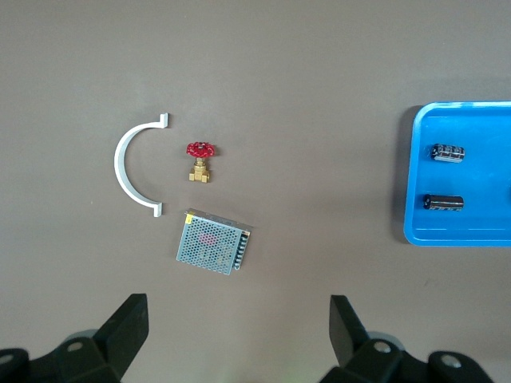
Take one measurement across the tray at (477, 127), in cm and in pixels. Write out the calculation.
Real span ≈ 26.3 cm
Edge pixels: (457, 102), (457, 245)
Span in the image = 245 − 102 = 143 px
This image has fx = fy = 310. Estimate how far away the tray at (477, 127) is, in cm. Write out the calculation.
Depth = focal length × real span / span in the image = 310 × 26.3 / 143 = 57.0 cm
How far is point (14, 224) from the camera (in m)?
0.65
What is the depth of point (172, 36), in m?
0.56
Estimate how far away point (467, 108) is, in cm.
53.2
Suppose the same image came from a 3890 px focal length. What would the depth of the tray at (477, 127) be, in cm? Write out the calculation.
Depth = focal length × real span / span in the image = 3890 × 26.3 / 143 = 715.4 cm
